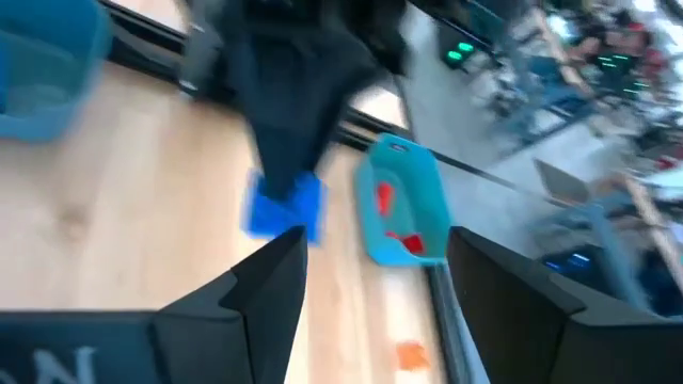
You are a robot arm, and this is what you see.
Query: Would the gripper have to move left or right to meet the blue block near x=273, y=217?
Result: That's left.
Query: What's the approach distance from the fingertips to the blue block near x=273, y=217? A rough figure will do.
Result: About 5 centimetres, forward only.
